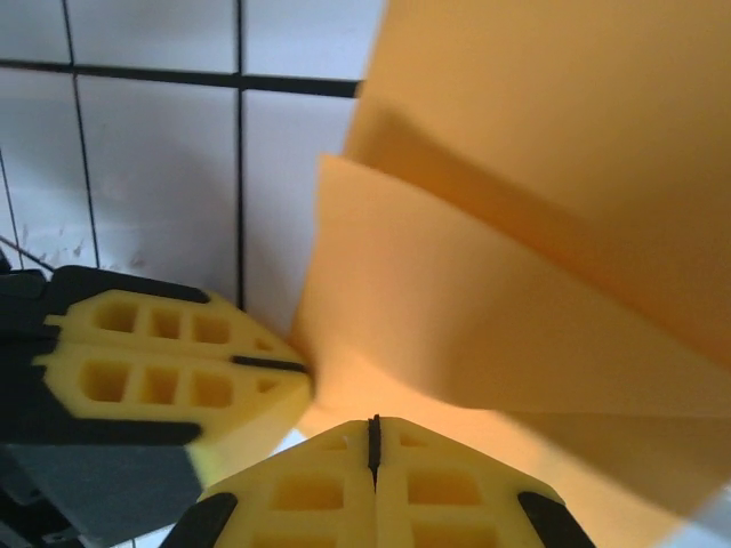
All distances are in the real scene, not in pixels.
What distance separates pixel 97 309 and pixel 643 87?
126 mm

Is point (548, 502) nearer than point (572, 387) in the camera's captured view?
Yes

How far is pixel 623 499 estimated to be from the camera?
0.089m

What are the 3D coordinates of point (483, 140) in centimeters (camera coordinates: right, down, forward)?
(2.3, -2.7, 8.8)

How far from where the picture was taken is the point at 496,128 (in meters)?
0.086

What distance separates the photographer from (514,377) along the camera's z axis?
0.313 ft

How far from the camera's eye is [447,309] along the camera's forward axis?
0.328ft

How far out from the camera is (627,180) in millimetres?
75

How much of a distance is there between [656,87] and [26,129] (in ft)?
0.846

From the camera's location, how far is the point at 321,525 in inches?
2.29

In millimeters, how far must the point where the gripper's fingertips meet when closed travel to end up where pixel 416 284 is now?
36

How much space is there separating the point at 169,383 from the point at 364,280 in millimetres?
54

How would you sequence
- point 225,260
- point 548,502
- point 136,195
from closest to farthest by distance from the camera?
point 548,502, point 225,260, point 136,195

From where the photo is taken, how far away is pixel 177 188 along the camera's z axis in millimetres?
153

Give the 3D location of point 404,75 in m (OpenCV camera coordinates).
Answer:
(0.008, -0.043, 0.094)

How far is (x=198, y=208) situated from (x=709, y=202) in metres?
0.135

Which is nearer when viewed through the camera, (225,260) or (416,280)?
(416,280)

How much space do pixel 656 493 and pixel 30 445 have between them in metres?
0.119

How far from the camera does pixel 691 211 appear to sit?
0.233 ft

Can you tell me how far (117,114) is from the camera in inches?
6.46

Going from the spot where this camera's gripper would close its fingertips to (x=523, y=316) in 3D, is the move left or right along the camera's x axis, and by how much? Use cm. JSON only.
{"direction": "right", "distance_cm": 3.0}

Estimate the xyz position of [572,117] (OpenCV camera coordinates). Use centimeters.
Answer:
(3.6, -2.8, 7.8)

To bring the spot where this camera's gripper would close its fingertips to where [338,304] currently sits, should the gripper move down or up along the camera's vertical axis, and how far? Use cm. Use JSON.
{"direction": "up", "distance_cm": 2.8}

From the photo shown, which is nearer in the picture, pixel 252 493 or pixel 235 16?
pixel 252 493

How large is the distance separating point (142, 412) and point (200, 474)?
2.1cm

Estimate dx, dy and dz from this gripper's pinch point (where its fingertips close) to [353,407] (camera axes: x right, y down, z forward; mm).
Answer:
(-5, 2, 34)

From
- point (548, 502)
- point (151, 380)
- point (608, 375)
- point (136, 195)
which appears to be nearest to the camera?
point (548, 502)
